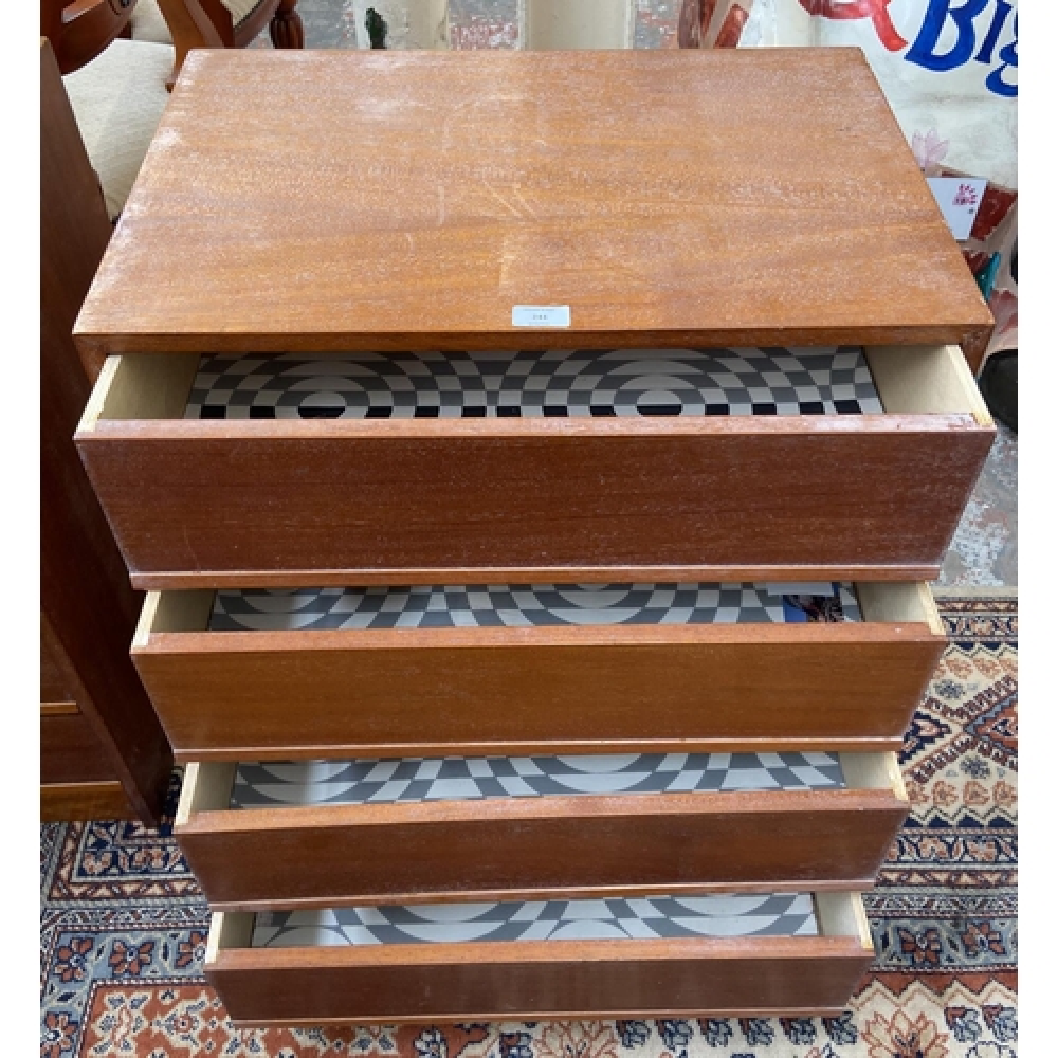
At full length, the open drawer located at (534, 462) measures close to 61.3 centimetres.
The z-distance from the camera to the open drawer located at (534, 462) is 111.7 centimetres.
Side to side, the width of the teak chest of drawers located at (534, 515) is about 62.9 centimetres.
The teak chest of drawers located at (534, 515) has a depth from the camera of 115.4 centimetres.
